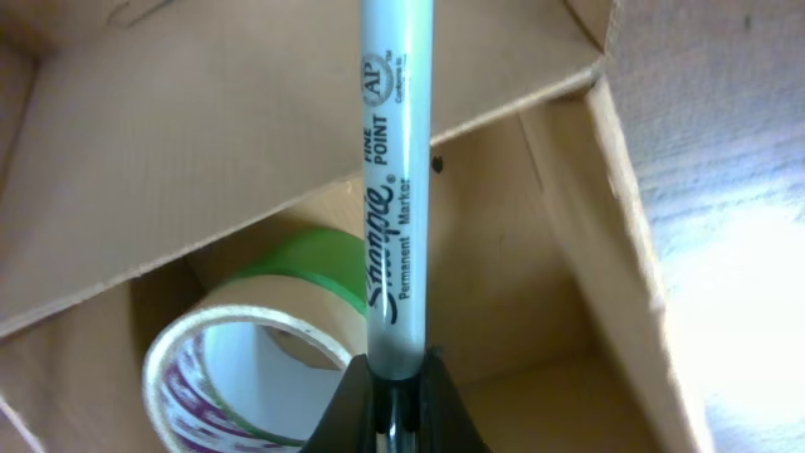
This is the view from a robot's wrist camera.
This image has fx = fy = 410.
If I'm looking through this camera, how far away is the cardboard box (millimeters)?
127 mm
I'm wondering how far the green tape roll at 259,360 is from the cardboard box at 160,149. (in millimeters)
123 mm
